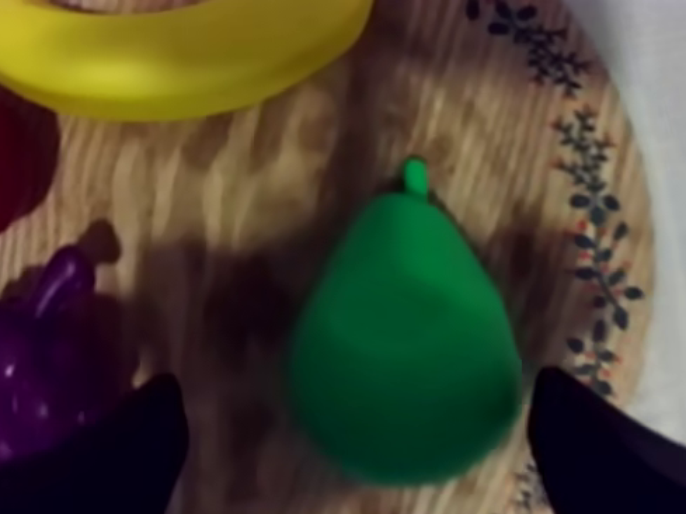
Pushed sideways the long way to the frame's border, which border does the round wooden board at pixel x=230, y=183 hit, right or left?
right
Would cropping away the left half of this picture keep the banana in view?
no
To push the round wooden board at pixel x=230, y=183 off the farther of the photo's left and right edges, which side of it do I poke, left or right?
left
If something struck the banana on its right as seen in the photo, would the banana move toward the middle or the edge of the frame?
the edge
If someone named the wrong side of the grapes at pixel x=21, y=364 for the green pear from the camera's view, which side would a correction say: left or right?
right
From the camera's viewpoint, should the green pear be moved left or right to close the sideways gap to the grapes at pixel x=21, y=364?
left
